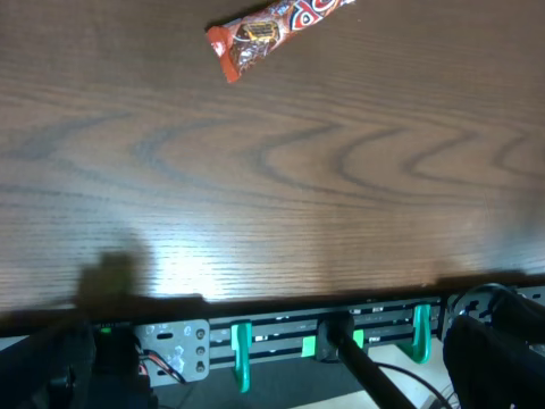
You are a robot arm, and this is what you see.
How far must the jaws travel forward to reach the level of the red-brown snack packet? 12.2 inches.
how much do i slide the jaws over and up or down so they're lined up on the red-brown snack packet 0.7 inches left, then 2.4 inches up.
